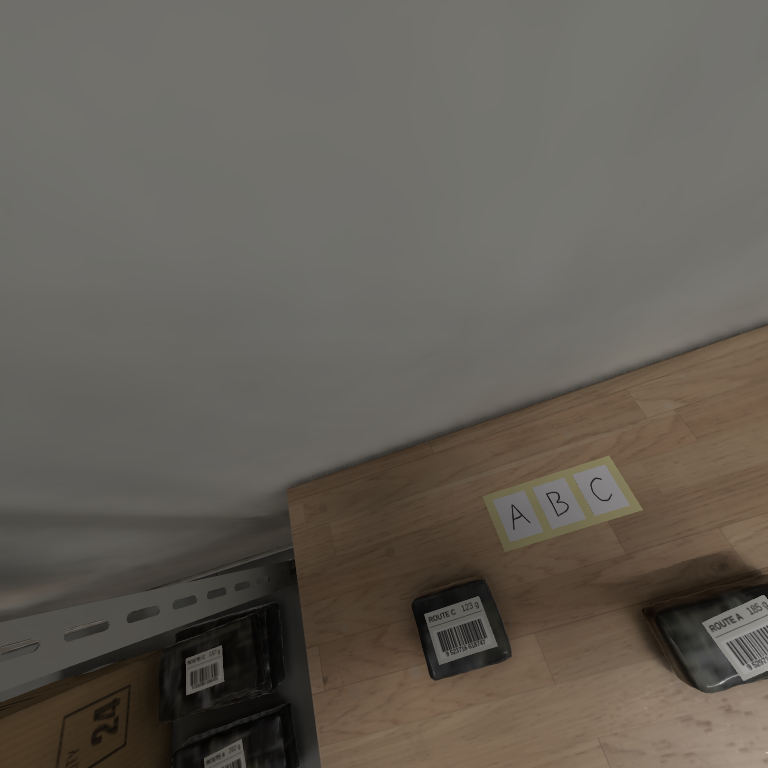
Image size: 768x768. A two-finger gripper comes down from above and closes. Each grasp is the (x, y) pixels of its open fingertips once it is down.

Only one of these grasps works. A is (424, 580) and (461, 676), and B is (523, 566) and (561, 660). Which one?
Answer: A

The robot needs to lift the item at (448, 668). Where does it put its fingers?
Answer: [[435, 576], [459, 676]]

